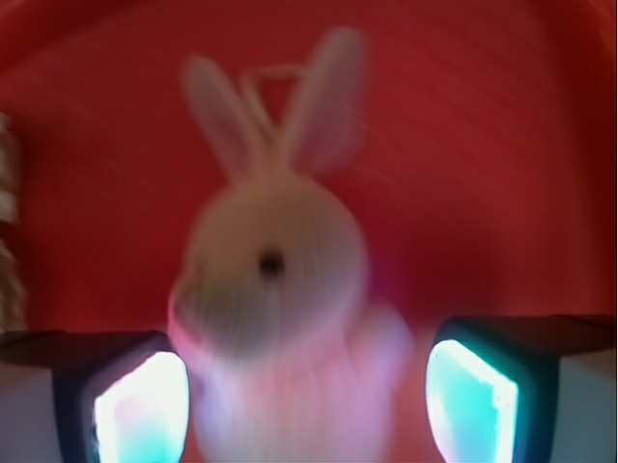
Pixel x=552, y=296 appears at a camera distance of 3.5 inches.
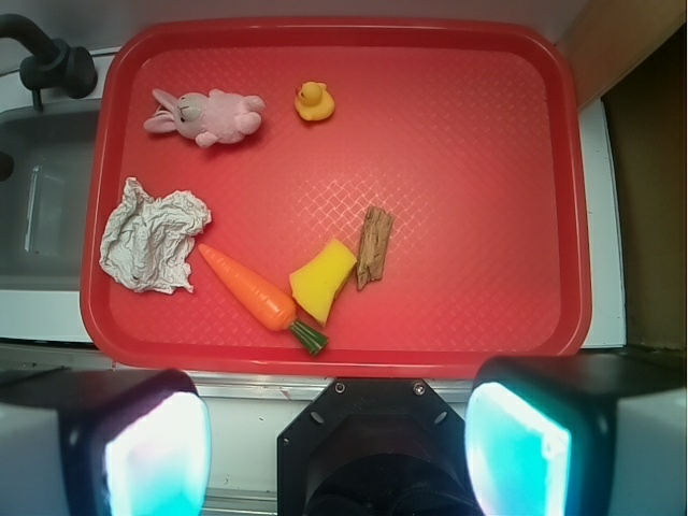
Pixel x=385, y=108 appears at a camera distance of 12.2 inches.
